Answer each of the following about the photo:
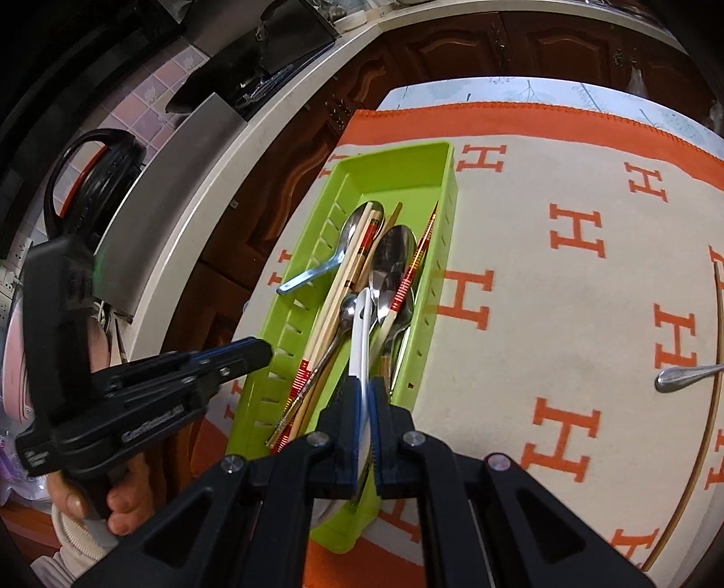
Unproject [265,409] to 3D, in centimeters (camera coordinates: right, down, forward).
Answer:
(-7.7, 7.7, 20.1)

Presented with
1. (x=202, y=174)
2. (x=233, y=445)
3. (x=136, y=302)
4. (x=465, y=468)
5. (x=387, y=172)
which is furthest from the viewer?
(x=202, y=174)

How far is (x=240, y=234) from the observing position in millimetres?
364

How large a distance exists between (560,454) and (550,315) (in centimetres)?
8.9

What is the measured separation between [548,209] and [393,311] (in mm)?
151

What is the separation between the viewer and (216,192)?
30.0cm

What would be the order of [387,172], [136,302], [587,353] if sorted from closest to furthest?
[587,353], [387,172], [136,302]

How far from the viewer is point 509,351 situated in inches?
6.16

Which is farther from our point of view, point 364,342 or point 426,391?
point 426,391

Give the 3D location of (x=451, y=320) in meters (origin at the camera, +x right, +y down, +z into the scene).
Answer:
(0.060, 0.006, 0.183)

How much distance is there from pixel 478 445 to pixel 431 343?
0.076 meters

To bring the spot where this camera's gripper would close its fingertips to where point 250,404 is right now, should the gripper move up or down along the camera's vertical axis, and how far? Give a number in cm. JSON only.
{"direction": "down", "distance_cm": 3.4}

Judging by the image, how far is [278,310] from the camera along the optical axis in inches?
8.15

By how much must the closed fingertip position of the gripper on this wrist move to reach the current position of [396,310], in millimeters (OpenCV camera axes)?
(21, -38, 56)

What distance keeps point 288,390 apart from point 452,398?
5.15 inches

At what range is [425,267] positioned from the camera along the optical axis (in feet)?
0.501

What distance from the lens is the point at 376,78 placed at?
0.540 m

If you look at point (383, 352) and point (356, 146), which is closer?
point (383, 352)

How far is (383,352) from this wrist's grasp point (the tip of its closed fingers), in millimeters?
57

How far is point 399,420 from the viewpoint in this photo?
3.69 inches

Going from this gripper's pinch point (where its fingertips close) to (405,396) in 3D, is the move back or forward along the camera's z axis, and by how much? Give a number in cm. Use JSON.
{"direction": "forward", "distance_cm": 2.9}

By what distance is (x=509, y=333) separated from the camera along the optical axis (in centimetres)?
16.0

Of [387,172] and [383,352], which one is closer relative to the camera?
[383,352]

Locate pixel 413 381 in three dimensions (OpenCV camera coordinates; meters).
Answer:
(0.031, 0.043, 0.166)

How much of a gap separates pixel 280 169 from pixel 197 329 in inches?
10.99

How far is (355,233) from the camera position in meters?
0.234

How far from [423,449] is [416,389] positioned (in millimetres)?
98
